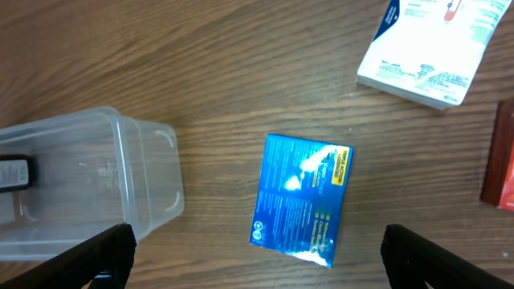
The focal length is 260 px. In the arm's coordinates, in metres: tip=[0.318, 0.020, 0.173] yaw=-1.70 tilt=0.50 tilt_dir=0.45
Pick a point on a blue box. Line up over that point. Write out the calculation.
Blue box: pixel (306, 164)
Going straight down, the gripper lands at: (302, 178)
Error right in the picture ~ 0.003 m
Error up in the picture ~ 0.013 m
Picture right, in the arm's axes = (cos(yaw), sin(yaw)) = (cos(-1.70), sin(-1.70)) = (-0.129, -0.992)
Picture up, in the arm's axes = (-sin(yaw), cos(yaw)) = (0.992, -0.129)
Move = error right * picture right + error up * picture up = 0.003 * (-0.129, -0.992) + 0.013 * (0.992, -0.129) = (0.013, -0.005) m
New position = tip + move = (0.318, 0.020) + (0.013, -0.005) = (0.331, 0.015) m
Length of the move = sqrt(0.013**2 + (-0.005)**2) = 0.014 m
Lined up before moving (within 0.02 m)? 0.014 < 0.02, so yes
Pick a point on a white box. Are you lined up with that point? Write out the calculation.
White box: pixel (420, 63)
Going straight down, the gripper lands at: (302, 178)
Error right in the picture ~ 0.092 m
Error up in the picture ~ 0.097 m
Picture right, in the arm's axes = (cos(yaw), sin(yaw)) = (cos(-1.70), sin(-1.70)) = (-0.129, -0.992)
Picture up, in the arm's axes = (-sin(yaw), cos(yaw)) = (0.992, -0.129)
Move = error right * picture right + error up * picture up = 0.092 * (-0.129, -0.992) + 0.097 * (0.992, -0.129) = (0.084, -0.104) m
New position = tip + move = (0.318, 0.020) + (0.084, -0.104) = (0.402, -0.084) m
Length of the move = sqrt(0.084**2 + (-0.104)**2) = 0.134 m
Lined up (within 0.02 m)? 0.134 >= 0.02, so no
